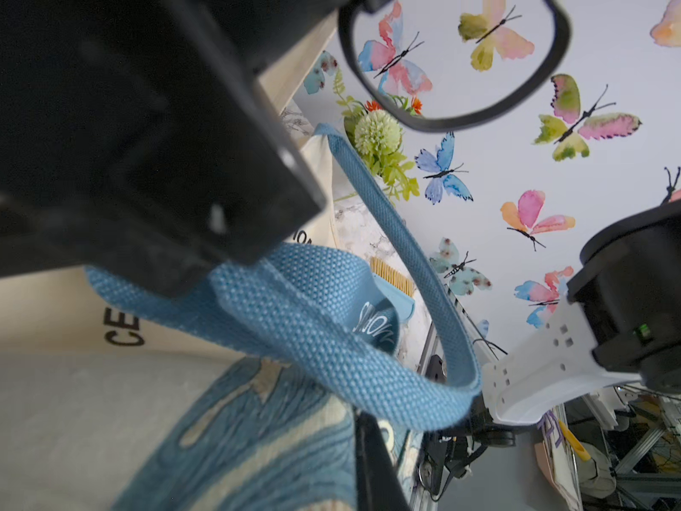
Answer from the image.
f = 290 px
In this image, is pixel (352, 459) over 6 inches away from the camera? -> no
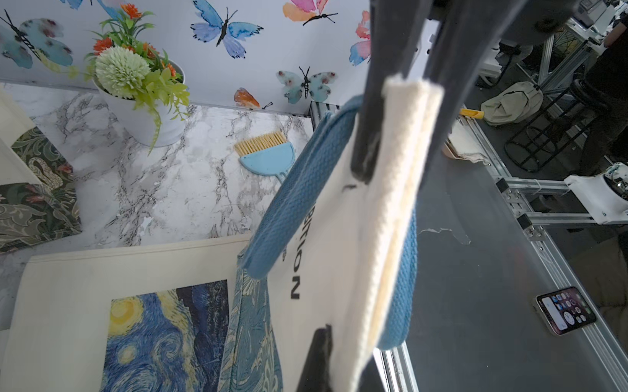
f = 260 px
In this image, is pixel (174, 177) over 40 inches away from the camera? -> no
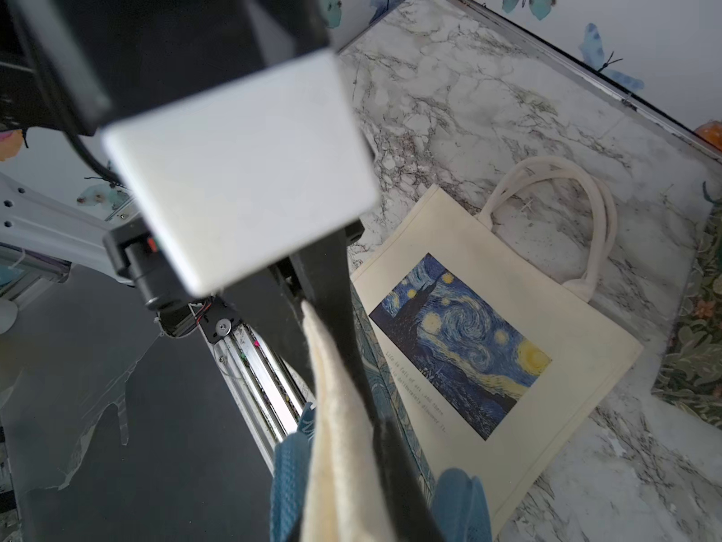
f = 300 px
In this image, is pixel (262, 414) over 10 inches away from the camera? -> yes
